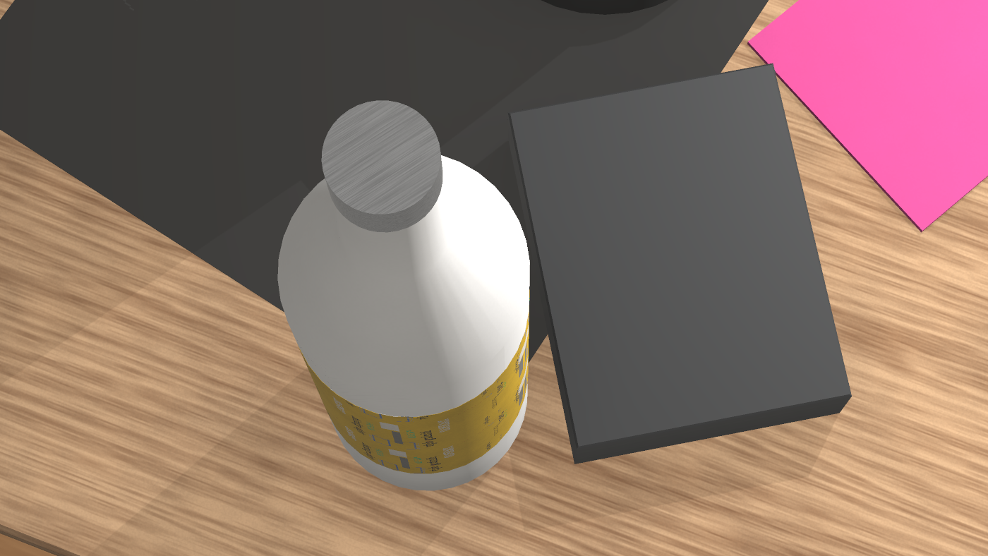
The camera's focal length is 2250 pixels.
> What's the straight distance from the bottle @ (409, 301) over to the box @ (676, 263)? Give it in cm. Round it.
22
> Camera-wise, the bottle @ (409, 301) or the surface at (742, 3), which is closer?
bottle @ (409, 301)
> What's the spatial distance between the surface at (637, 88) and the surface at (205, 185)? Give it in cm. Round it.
17
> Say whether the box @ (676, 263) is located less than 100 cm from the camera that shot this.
Yes.
